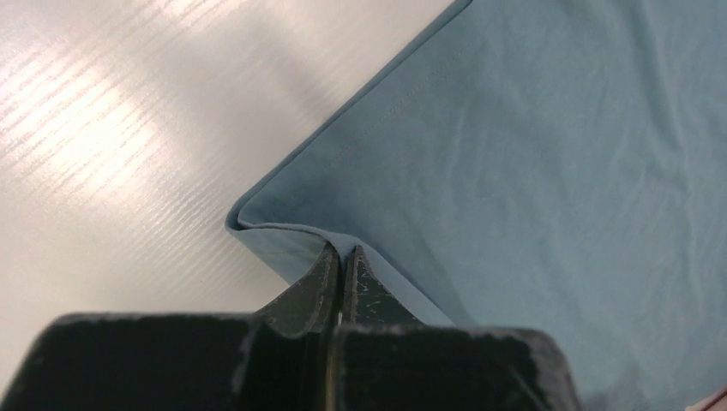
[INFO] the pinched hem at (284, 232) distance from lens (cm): 19.9
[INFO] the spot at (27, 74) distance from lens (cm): 15.3
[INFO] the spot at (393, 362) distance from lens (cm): 3.2
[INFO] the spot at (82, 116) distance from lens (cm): 16.5
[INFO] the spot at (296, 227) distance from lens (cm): 19.8
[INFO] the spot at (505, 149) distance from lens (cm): 24.8
